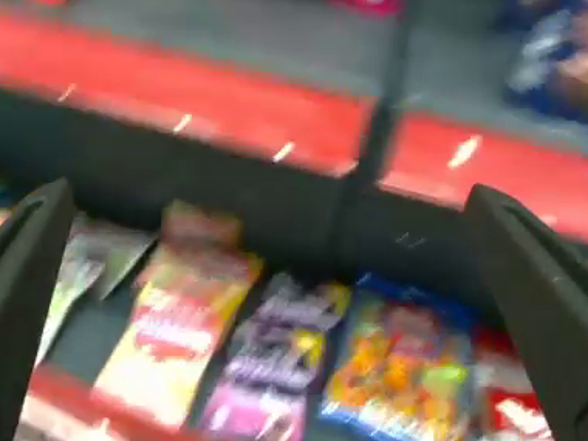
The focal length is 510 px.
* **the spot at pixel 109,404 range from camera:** 550 mm
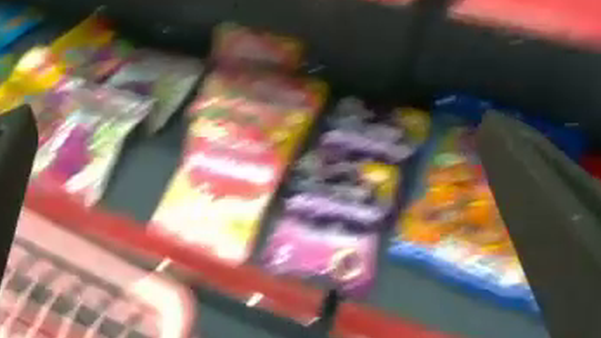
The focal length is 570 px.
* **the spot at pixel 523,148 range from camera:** 120 mm
